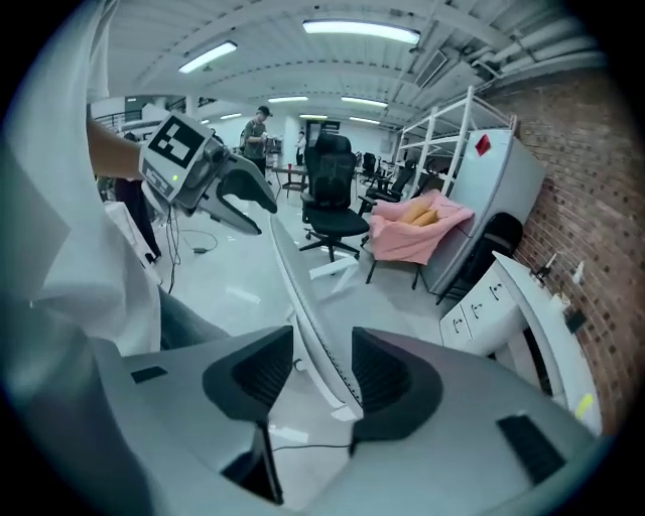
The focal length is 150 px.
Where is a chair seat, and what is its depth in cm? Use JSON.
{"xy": [344, 223], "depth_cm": 129.1}
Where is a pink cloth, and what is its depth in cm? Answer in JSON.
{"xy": [395, 241], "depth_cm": 113.0}
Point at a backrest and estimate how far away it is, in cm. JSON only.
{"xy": [330, 161], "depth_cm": 129.2}
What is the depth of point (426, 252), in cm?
113.4
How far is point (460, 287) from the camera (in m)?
1.073
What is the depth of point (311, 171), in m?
1.298
